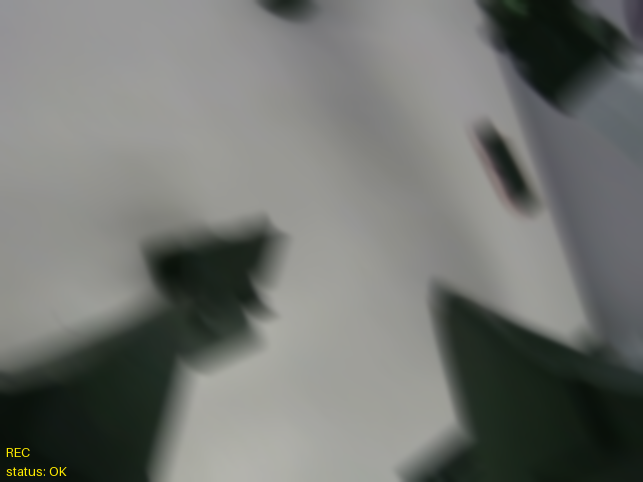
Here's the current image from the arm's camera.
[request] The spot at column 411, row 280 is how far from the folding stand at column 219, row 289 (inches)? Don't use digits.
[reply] twelve inches
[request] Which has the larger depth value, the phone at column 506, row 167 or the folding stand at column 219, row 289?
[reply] the phone
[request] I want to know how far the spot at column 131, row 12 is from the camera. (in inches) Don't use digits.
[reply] sixteen inches
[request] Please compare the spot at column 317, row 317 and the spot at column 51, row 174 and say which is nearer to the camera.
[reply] the spot at column 51, row 174
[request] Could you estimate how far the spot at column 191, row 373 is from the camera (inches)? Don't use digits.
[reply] fourteen inches
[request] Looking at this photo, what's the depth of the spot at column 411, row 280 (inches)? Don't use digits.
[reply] twenty-one inches
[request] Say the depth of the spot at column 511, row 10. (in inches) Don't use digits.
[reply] fourteen inches
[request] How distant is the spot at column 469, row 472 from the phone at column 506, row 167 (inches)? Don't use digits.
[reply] nineteen inches
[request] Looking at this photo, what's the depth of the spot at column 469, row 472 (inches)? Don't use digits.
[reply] twenty inches
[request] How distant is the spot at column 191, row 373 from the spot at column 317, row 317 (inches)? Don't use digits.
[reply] six inches
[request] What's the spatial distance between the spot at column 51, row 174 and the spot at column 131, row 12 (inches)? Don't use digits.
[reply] eight inches
